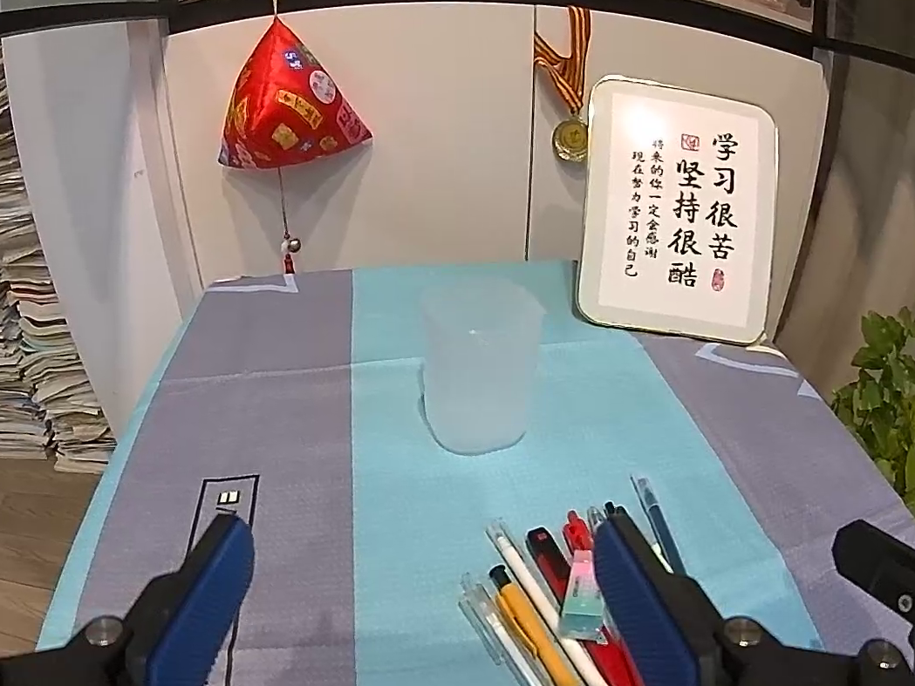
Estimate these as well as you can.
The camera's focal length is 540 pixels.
For my lab report, what is the width of the empty frosted plastic cup? Tell me briefly. -> Maybe 7.2 centimetres.
I need the length of the empty frosted plastic cup. Answer in a sentence. -> I make the empty frosted plastic cup about 11.6 centimetres.
how far is it the empty frosted plastic cup @ (481, 371) to the small pink-and-green eraser @ (583, 594)
Tell me briefly. -> Around 13.9 centimetres, point to point.
If you measured from the camera, would the red ornament or the empty frosted plastic cup be closer? Answer in a sentence. -> Pretty sure it's the empty frosted plastic cup.
Tell me which of the small pink-and-green eraser and the framed calligraphy board sits nearer to the lens. Answer in a sentence. -> The small pink-and-green eraser is closer to the camera.
